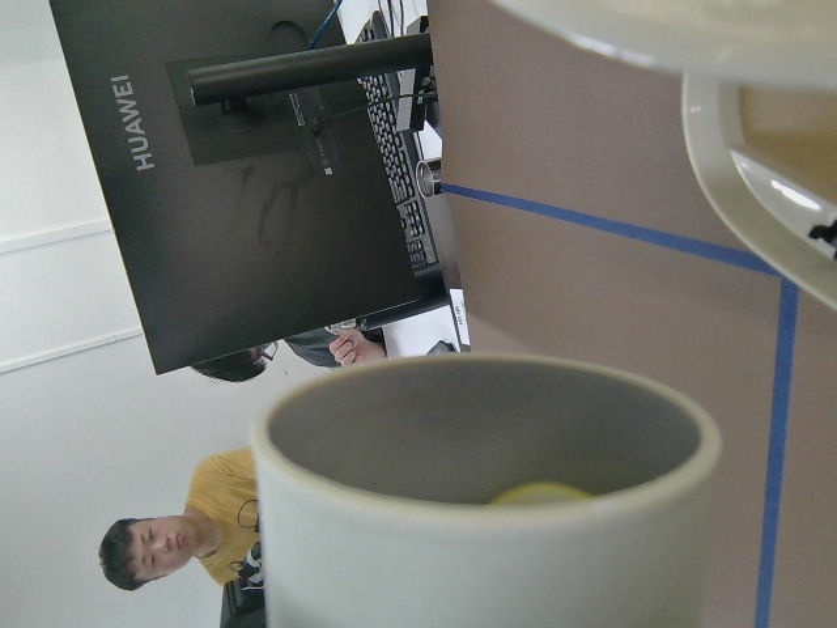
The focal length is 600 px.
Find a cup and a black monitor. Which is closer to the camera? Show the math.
Cup: pixel (385, 458), depth: about 14.7 cm
Black monitor: pixel (251, 208), depth: about 68.9 cm
Comparison: 14.7 < 68.9
Answer: cup
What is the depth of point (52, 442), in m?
2.373
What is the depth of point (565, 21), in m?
0.092
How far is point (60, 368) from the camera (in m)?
2.325
